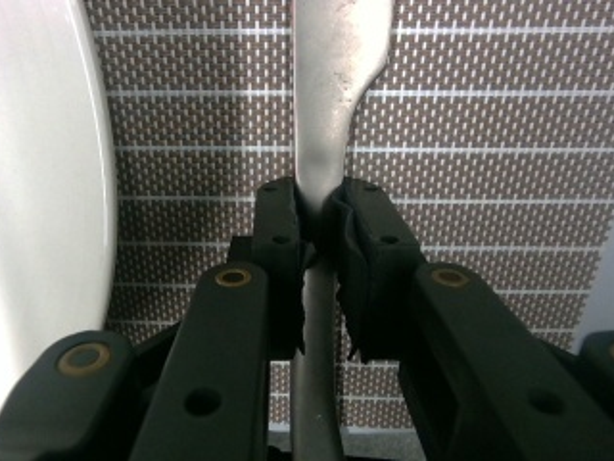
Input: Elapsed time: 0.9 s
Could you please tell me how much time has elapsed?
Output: The elapsed time is 0.9 s.
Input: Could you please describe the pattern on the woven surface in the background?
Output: It has a brown and light speckled weave crossed by pale horizontal lines.
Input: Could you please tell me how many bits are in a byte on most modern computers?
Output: Eight bits
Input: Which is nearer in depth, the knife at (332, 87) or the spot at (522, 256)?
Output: the knife at (332, 87)
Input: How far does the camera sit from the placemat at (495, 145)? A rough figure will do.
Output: It's roughly 11 cm from the lens.
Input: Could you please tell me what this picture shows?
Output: A black gripper holds a silvery metal table knife over a brown woven placemat, with the edge of a smooth white object on the left.
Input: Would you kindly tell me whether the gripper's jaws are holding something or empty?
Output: Holding something
